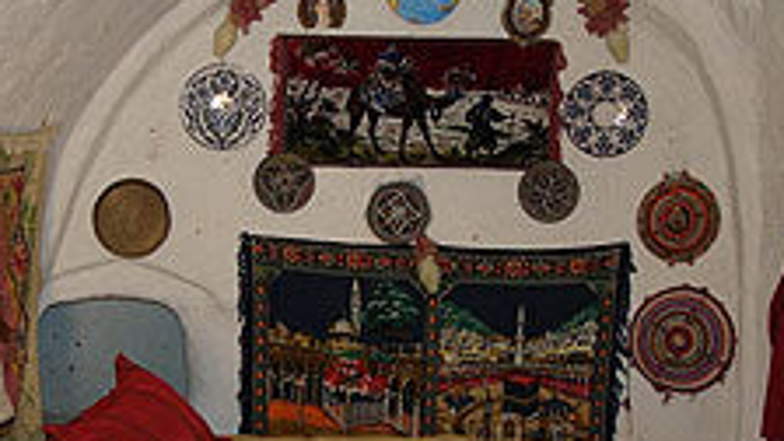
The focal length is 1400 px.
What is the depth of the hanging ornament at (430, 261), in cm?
729.3
